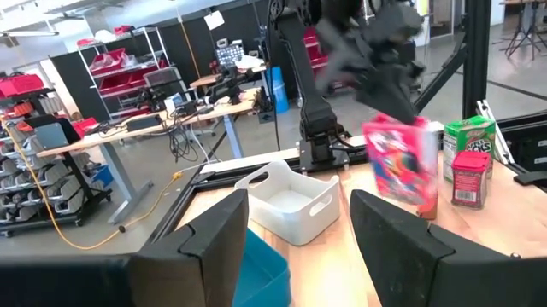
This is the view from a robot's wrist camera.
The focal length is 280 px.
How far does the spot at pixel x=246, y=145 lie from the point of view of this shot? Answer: roughly 3.45 metres
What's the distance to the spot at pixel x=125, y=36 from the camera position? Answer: roughly 4.24 metres
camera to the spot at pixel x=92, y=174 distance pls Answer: roughly 3.12 metres
